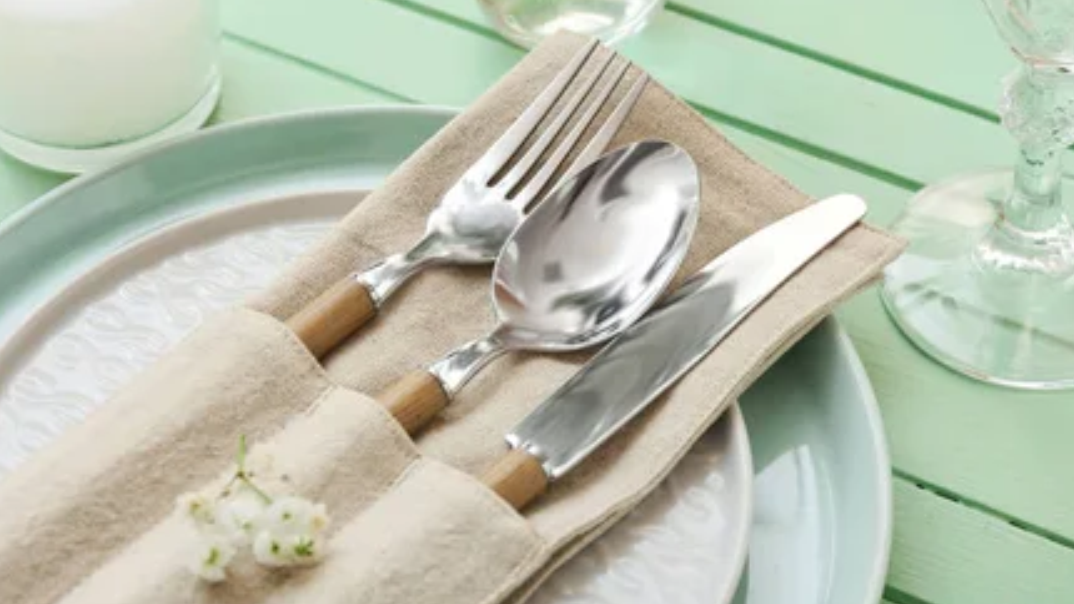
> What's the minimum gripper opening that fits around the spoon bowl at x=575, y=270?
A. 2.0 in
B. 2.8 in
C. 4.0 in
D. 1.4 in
D
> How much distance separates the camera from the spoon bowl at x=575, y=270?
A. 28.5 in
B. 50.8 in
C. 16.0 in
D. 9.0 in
A
